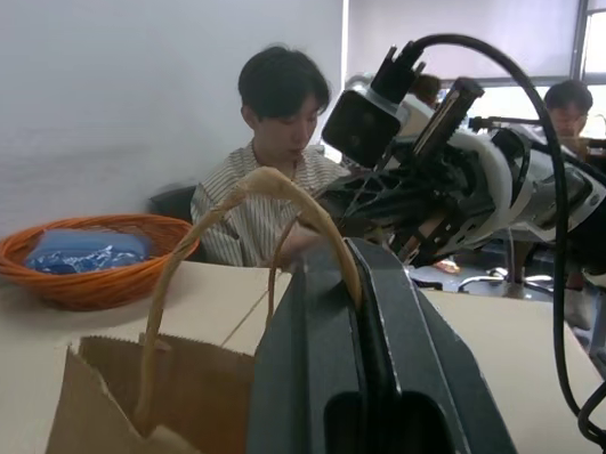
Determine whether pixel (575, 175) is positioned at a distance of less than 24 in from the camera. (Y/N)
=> Y
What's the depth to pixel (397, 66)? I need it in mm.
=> 263 mm
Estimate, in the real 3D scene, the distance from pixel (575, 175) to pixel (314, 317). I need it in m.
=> 0.315 m
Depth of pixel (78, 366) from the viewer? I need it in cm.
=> 17.0 cm
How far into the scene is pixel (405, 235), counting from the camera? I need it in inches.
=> 9.9 in
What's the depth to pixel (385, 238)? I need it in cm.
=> 24.6 cm
